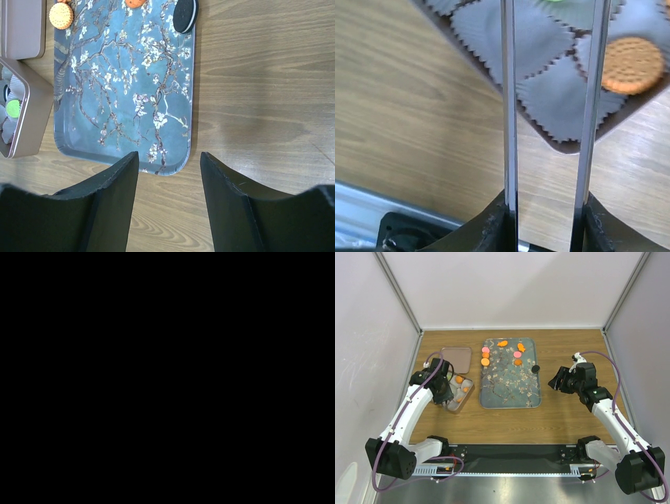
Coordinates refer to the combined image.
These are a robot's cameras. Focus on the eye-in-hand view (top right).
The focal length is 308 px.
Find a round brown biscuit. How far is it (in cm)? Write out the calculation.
Position in the image: (631, 64)
Edges: (630, 95), (637, 37)
Apparent span = √((637 - 630)² + (95 - 37)²) = 58 px
Real span ≈ 4.3 cm
Depth = focal length × real span / apparent span = 308 × 4.3 / 58 = 22.8 cm
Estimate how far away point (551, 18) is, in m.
0.214
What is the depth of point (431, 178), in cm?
30.1
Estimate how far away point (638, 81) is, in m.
0.217
